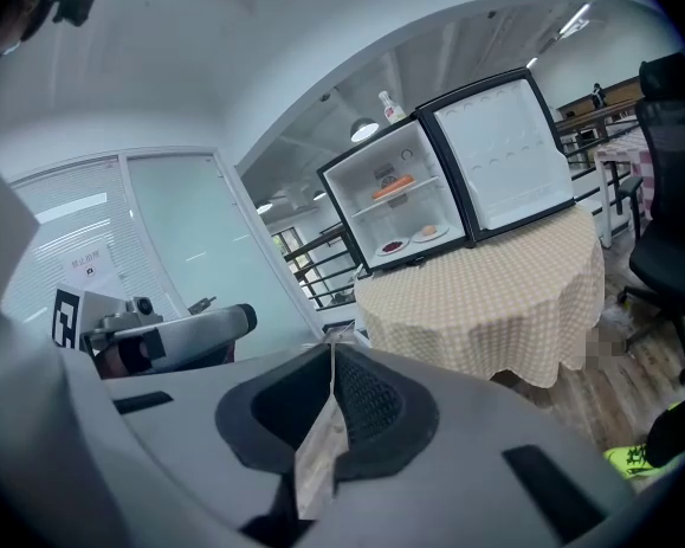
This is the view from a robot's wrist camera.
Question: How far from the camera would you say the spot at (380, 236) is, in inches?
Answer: Around 34.0 in.

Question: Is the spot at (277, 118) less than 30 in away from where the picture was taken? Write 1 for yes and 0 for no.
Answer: 0

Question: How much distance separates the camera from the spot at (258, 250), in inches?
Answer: Around 67.5 in.

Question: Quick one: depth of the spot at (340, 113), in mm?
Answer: Around 2768 mm.

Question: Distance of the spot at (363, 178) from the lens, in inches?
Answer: Around 29.9 in.

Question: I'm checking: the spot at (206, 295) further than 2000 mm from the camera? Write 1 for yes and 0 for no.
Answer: 0

